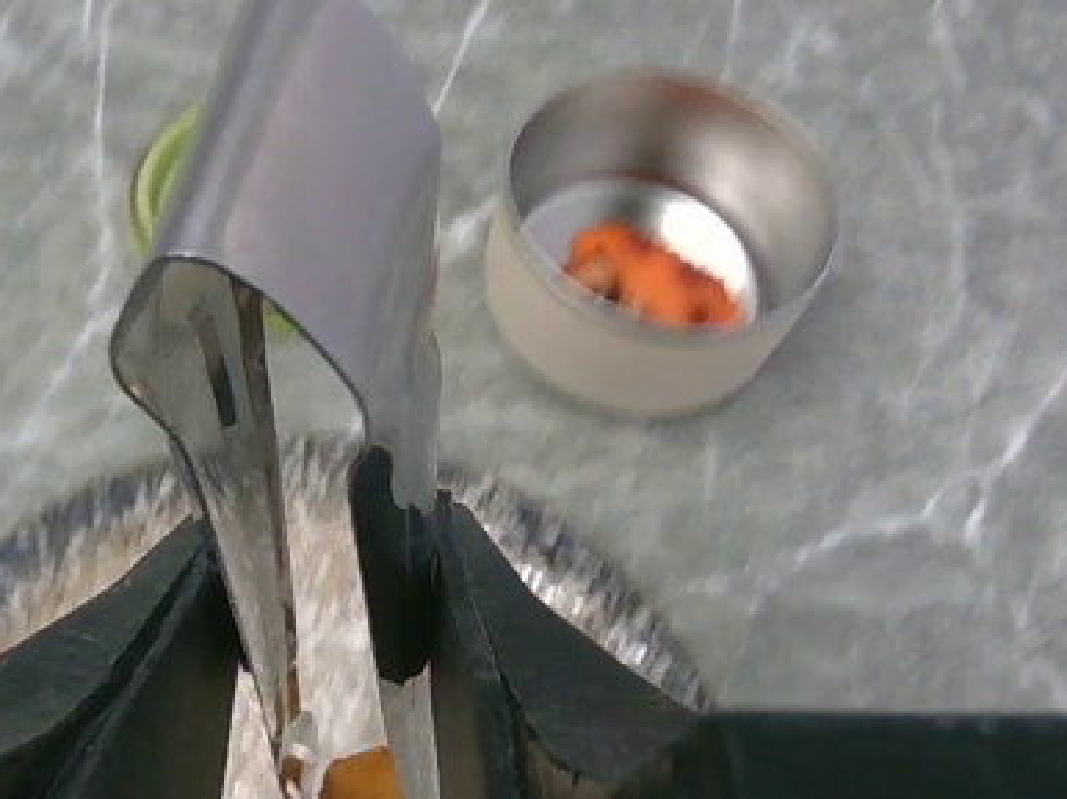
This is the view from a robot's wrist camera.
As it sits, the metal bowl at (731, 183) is 0.063 m tall.
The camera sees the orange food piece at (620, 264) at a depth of 0.397 m.
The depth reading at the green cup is 0.430 m.
